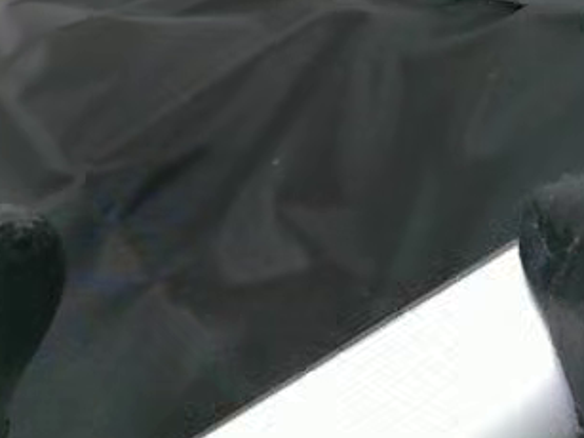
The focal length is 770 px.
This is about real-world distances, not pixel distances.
[INFO] the spot at x=158, y=79 → the spot at x=80, y=92 length: 1.2 in
[INFO] the spot at x=75, y=166-the spot at x=10, y=126 closer to camera: the spot at x=75, y=166
[INFO] camera depth of the spot at x=510, y=63: 7.4 in
[INFO] camera range to the spot at x=337, y=435: 4.6 in
[INFO] direct distance the spot at x=10, y=126–the spot at x=510, y=63: 6.6 in
[INFO] the spot at x=80, y=92 depth: 10.0 in
[INFO] the spot at x=158, y=79 observed depth: 9.6 in
[INFO] depth to the spot at x=137, y=174: 8.3 in
